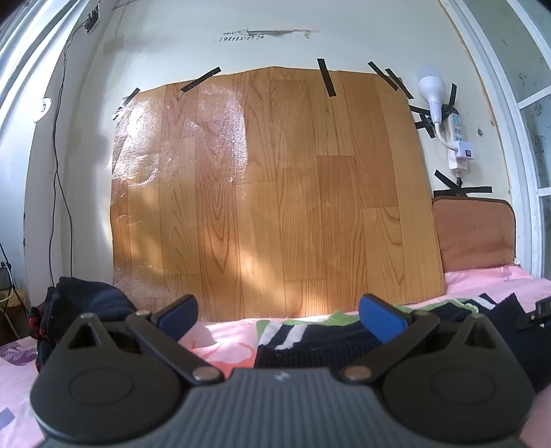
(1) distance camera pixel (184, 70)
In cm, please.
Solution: 52.8
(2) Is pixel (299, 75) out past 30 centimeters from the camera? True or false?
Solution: true
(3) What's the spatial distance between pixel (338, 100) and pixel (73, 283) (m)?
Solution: 0.664
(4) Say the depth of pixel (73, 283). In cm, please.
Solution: 29.9
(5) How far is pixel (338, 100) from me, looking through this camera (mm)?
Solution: 539
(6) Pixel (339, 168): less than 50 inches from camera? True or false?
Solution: true
